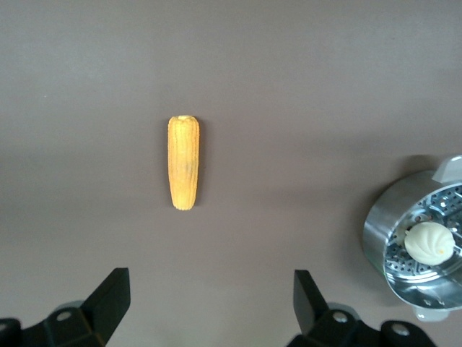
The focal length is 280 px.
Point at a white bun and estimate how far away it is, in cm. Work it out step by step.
Position in the image: (429, 241)
Opposite edges: (421, 261), (439, 224)
Size in the image = sqrt((439 - 421)^2 + (261 - 224)^2) = 41 px
Physical size: about 7.6 cm
Depth = focal length * physical size / size in the image = 280 * 7.6 / 41 = 51.9 cm
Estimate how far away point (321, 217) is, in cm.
52.0
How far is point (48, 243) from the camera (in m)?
0.522
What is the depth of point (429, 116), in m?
0.471
